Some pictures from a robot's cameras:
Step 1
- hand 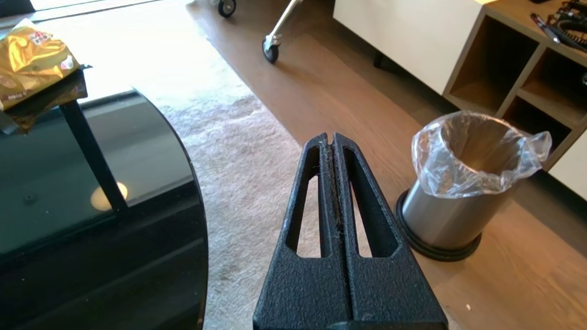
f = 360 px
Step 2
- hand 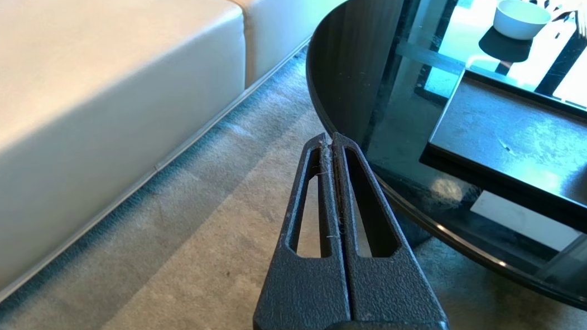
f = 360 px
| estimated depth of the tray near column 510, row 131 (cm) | 56.8 |
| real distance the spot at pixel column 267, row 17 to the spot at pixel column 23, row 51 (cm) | 58.2 |
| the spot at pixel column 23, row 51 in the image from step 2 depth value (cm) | 66.3 |
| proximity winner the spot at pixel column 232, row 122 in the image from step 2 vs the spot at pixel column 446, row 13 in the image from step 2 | spot at pixel column 446, row 13 in the image from step 2 |
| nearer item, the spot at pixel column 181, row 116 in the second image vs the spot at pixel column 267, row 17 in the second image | spot at pixel column 181, row 116 in the second image |
